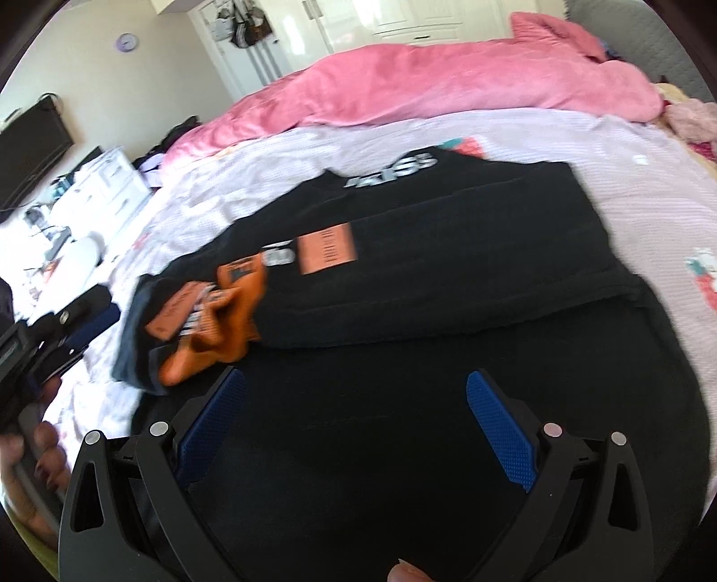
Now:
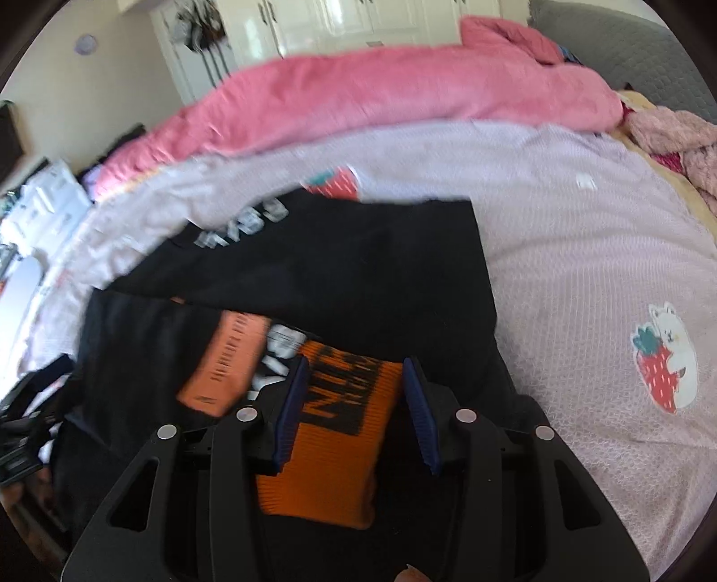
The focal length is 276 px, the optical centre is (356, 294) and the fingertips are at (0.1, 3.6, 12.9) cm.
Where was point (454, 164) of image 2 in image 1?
[547, 140]
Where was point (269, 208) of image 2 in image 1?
[420, 157]
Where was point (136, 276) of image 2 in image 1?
[270, 214]
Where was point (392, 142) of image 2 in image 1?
[493, 122]
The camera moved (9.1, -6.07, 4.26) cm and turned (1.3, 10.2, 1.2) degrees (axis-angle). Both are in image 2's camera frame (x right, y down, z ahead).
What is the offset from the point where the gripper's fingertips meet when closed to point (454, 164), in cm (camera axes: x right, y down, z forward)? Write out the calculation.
Match in image 1: (547, 140)
Lens distortion: too large to triangulate
Depth ~ 24.0 cm
Right of the camera ~ 9.8 cm
Down from the camera ~ -13.0 cm
Offset = (right, down, depth) - fingertips = (9.8, -13.0, 24.0) - (0.1, 3.6, 12.9) = (9.7, -16.6, 11.1) cm
Is that point where the fingertips would close? no
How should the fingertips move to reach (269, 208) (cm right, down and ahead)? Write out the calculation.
Match in image 1: (420, 157)
Lens distortion: too large to triangulate
Depth ~ 23.0 cm
Right of the camera ~ -7.8 cm
Down from the camera ~ -7.8 cm
Offset = (right, down, depth) - fingertips = (-7.8, -7.8, 23.0) - (0.1, 3.6, 12.9) = (-7.9, -11.4, 10.1) cm
Is that point where the fingertips would close? no
